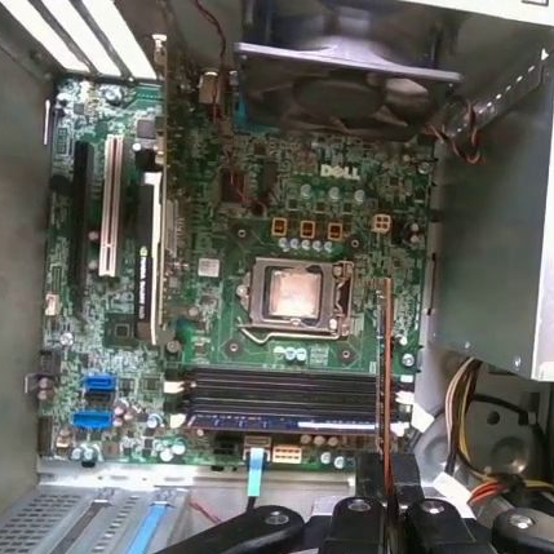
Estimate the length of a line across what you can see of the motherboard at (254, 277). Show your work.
Physical size ≈ 24.5 cm
Endpoints: (47, 257), (421, 294)
Apparent size = √((421 − 47)² + (294 − 257)²) = 376 px
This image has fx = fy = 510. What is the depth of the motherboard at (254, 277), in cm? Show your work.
Depth = focal length × physical size ÷ apparent size = 510 × 24.5 ÷ 376 = 33.2 cm
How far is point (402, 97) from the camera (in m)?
0.233
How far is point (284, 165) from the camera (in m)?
0.338
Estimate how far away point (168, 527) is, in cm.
29.7
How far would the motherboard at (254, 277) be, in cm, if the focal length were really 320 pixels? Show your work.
Depth = focal length × physical size ÷ apparent size = 320 × 24.5 ÷ 376 = 20.9 cm
